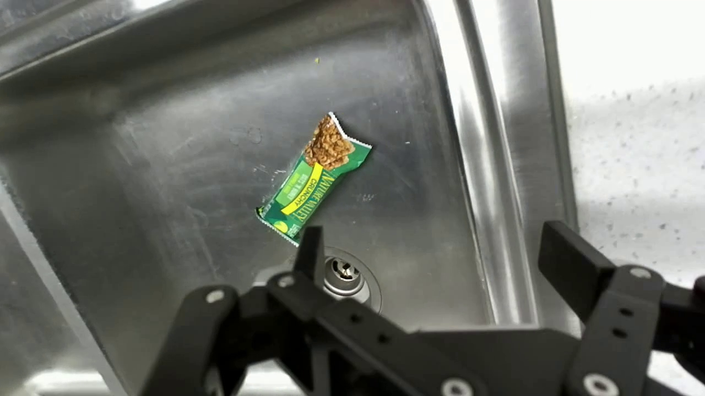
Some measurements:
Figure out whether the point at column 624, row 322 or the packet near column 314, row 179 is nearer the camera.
the point at column 624, row 322
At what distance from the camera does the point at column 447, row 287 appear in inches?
around 15.8 inches
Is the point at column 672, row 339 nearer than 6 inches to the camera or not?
yes
